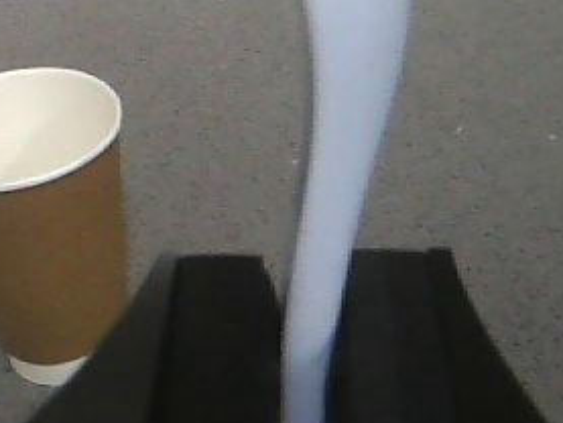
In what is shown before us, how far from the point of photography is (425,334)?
100 mm

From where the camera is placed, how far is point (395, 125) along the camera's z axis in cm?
64.4

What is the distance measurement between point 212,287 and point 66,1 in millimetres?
724

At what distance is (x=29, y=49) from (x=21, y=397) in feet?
1.067

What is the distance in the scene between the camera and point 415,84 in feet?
2.225

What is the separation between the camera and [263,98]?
0.674 metres

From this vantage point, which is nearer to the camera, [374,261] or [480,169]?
[374,261]

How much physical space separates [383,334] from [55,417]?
0.104ft

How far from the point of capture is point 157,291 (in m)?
0.108

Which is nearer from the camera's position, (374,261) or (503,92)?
(374,261)

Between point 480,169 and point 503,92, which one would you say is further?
point 503,92

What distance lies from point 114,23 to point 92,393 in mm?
699

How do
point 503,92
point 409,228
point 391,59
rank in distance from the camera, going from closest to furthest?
point 391,59
point 409,228
point 503,92

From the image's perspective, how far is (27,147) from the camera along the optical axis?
484 millimetres

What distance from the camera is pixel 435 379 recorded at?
94 mm

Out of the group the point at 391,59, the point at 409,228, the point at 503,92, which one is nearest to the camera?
the point at 391,59

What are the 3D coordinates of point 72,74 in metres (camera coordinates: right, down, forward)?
(-0.097, -0.063, 0.464)

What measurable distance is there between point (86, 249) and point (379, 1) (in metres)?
0.361

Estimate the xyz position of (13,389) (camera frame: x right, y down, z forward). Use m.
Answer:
(-0.125, 0.082, 0.493)

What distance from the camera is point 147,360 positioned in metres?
0.093

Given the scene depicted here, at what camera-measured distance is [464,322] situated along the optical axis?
10.2 centimetres

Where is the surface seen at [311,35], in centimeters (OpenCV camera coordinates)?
(0.3, -1.7, 9.6)

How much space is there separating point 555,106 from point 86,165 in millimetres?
353
